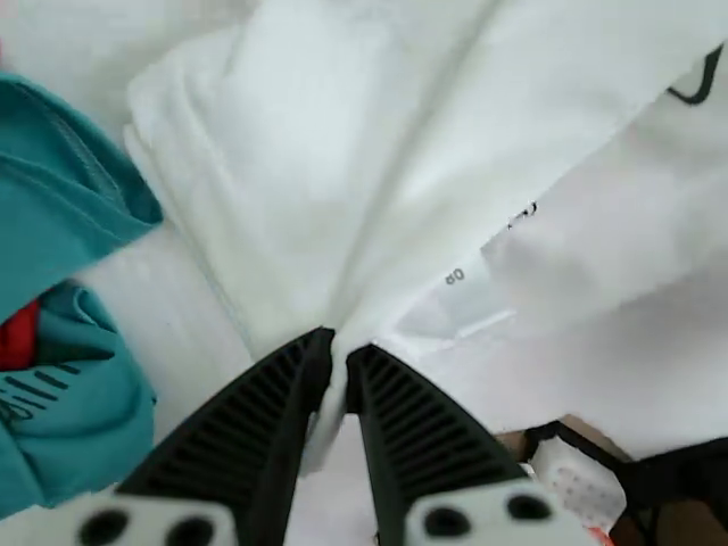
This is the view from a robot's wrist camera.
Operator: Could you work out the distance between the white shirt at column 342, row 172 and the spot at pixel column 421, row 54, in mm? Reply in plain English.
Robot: Just about 43 millimeters.
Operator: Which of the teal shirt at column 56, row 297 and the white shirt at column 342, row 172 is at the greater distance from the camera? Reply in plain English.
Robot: The teal shirt is the more distant one.
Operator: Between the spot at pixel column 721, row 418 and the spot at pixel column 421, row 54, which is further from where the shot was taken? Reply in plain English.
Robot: Farther: the spot at pixel column 721, row 418
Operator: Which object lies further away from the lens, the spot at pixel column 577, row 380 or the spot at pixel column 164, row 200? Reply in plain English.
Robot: Probably the spot at pixel column 577, row 380.
